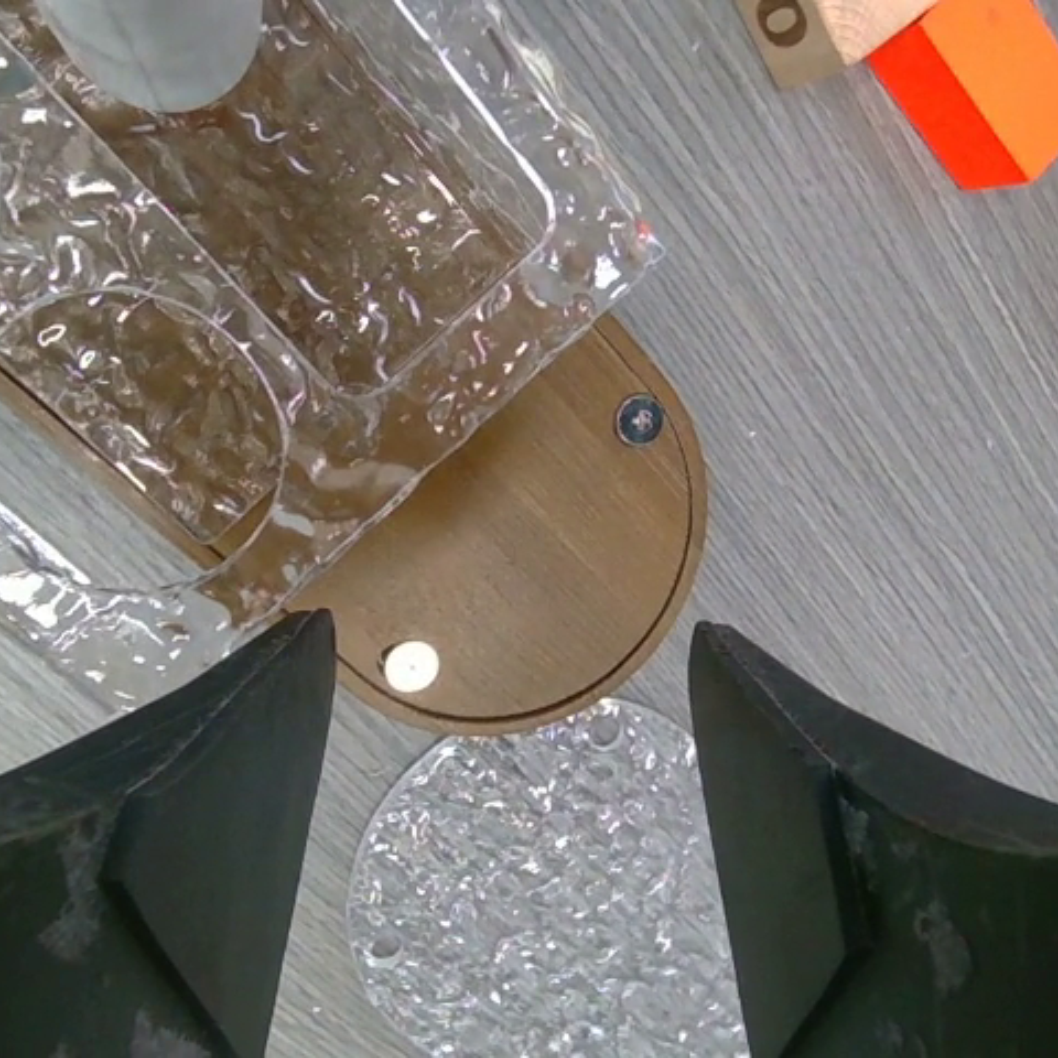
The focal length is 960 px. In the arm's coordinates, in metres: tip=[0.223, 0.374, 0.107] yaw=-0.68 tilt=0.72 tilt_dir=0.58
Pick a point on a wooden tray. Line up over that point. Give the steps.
Wooden tray: at (547, 534)
Going straight down, the gripper lands at: (430, 548)
Error right in the image ≈ 0.027 m
Error up in the image ≈ 0.001 m
Image right, in the arm's axes = (cos(yaw), sin(yaw)) = (cos(-0.68), sin(-0.68)) = (0.778, -0.629)
Image up, in the arm's axes = (-sin(yaw), cos(yaw)) = (0.629, 0.778)
Move = error right · image right + error up · image up = 0.027 · (0.778, -0.629) + 0.001 · (0.629, 0.778) = (0.022, -0.016) m
New position = tip + move = (0.223, 0.374) + (0.022, -0.016) = (0.245, 0.358) m
Length of the move = √(0.022² + (-0.016)²) = 0.027 m
Lined up before the move (within 0.02 m)? 0.027 ≥ 0.02, so no
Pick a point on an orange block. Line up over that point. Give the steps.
Orange block: at (981, 78)
Going straight down, the gripper lands at: (430, 548)
Error right in the image ≈ 0.131 m
Error up in the image ≈ 0.107 m
Image right, in the arm's axes = (cos(yaw), sin(yaw)) = (cos(-0.68), sin(-0.68)) = (0.778, -0.629)
Image up, in the arm's axes = (-sin(yaw), cos(yaw)) = (0.629, 0.778)
Move = error right · image right + error up · image up = 0.131 · (0.778, -0.629) + 0.107 · (0.629, 0.778) = (0.169, 0.001) m
New position = tip + move = (0.223, 0.374) + (0.169, 0.001) = (0.392, 0.375) m
Length of the move = √(0.169² + 0.001²) = 0.169 m
Lined up before the move (within 0.02 m)? 0.169 ≥ 0.02, so no
